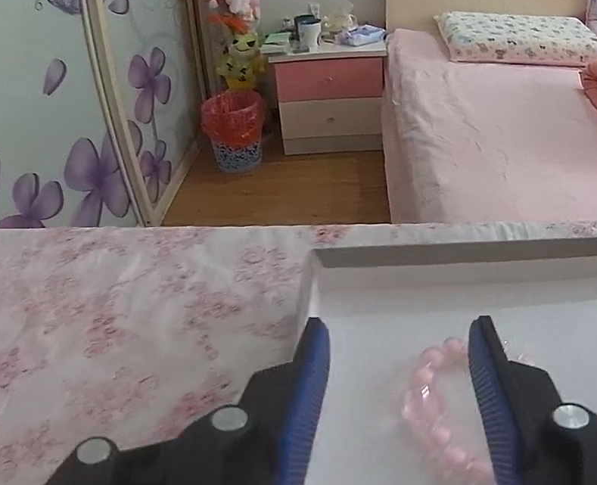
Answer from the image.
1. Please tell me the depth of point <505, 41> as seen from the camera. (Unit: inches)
56.1
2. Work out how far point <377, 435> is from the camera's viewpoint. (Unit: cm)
21.1
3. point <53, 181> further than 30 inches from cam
yes
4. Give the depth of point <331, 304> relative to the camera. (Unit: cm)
28.0
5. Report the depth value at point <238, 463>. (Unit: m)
0.075
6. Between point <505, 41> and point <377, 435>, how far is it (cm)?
161.3
